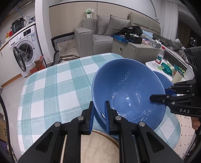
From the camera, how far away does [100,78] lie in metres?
0.15

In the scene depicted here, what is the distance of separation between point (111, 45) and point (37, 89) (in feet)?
3.69

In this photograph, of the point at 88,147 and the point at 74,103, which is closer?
the point at 88,147

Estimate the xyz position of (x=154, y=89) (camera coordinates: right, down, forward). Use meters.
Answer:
(0.132, 0.015, 0.152)

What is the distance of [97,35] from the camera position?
1275 millimetres

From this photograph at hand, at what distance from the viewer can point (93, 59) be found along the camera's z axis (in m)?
0.46

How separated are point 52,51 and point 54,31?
480 millimetres

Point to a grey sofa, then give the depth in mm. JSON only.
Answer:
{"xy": [104, 32], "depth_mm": 1278}

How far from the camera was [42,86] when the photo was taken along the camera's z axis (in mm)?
299

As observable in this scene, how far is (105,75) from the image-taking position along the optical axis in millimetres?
163

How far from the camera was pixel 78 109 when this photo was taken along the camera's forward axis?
0.24m

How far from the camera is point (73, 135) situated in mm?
49

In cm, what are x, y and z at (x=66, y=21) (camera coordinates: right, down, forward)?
(-67.5, -125.7, 107.0)

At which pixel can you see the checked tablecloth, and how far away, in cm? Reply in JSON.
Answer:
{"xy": [52, 87], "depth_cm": 29.6}

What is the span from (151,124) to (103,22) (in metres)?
1.60

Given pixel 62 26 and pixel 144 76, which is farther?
pixel 62 26

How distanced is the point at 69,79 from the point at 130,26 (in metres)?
1.70

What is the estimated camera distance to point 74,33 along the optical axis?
1334mm

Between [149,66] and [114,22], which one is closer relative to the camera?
[149,66]
